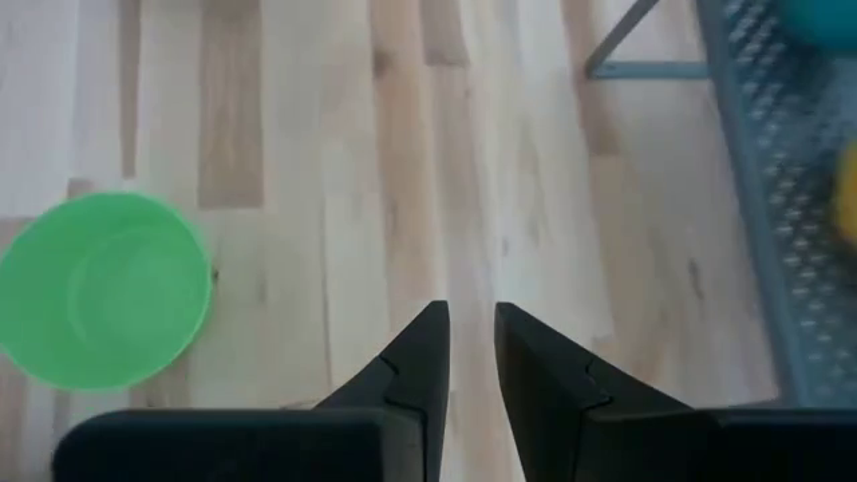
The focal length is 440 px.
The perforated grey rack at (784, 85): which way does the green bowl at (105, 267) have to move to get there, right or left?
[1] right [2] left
[1] right

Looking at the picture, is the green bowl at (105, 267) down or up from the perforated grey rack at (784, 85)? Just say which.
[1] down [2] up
[1] down

